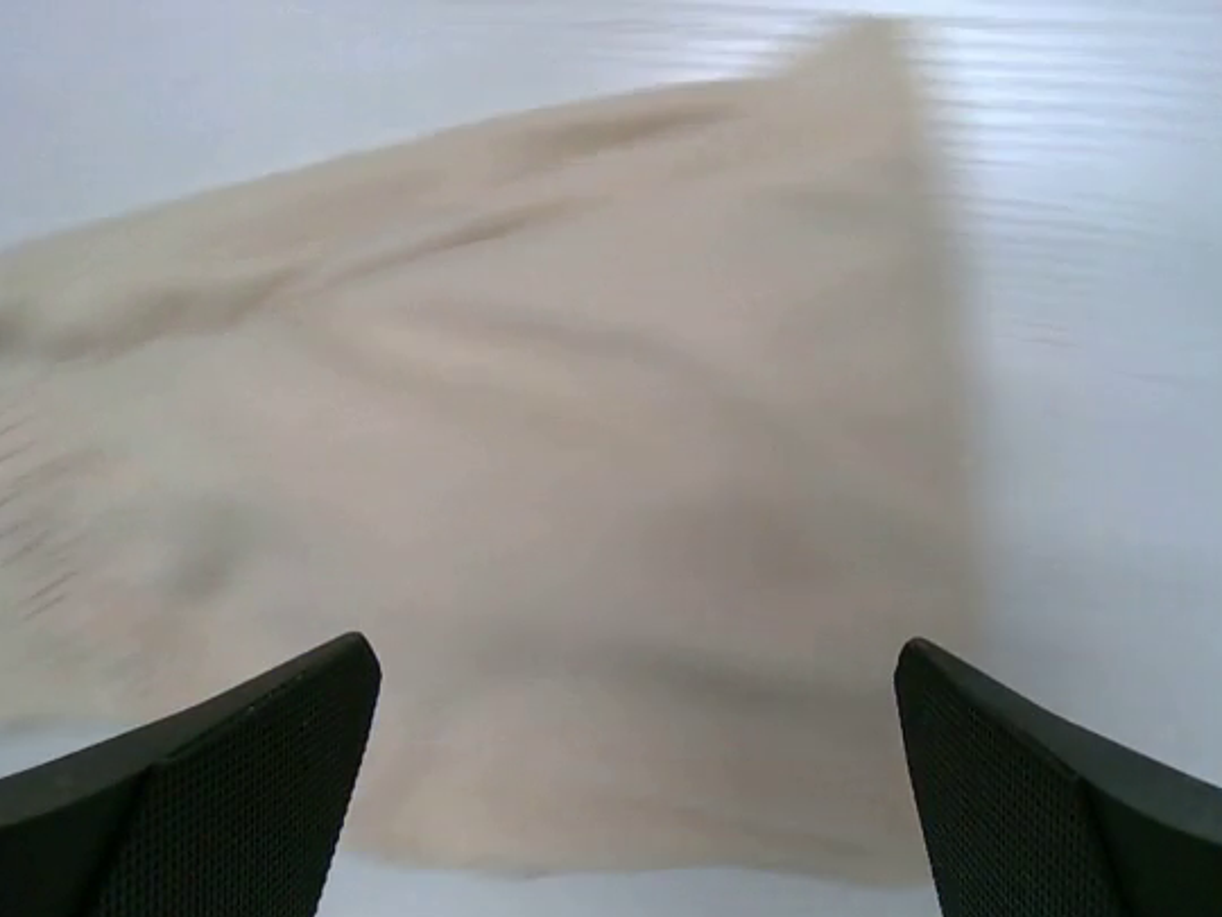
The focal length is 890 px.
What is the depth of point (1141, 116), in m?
0.234
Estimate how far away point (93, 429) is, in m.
0.347
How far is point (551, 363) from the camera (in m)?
0.292
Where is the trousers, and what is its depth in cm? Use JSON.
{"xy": [535, 456], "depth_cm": 30.2}
